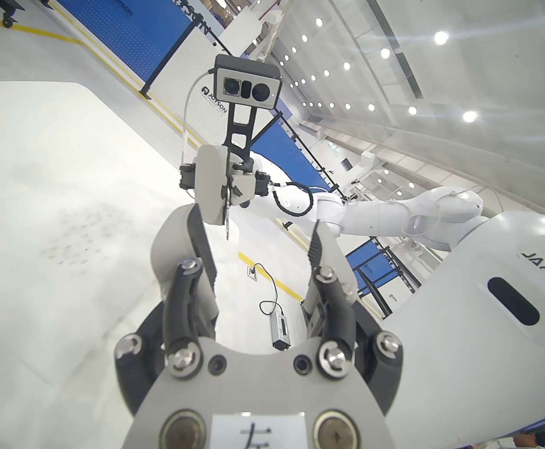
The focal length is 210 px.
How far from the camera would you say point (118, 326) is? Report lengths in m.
0.242 m

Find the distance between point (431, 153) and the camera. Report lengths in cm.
581.5 cm

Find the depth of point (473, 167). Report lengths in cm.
503.1 cm

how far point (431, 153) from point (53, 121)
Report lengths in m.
7.911 m

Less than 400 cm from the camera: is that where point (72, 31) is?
yes

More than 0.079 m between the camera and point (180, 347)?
no

